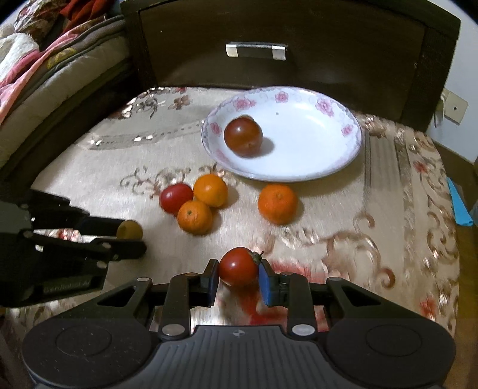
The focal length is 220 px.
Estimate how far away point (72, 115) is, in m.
0.292
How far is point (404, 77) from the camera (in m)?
0.191
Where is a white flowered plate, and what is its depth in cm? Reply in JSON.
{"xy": [328, 149], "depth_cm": 23.2}
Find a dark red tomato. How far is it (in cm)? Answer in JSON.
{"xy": [243, 136], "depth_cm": 21.8}
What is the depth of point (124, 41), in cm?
31.3
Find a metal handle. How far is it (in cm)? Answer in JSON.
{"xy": [255, 50], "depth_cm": 24.9}
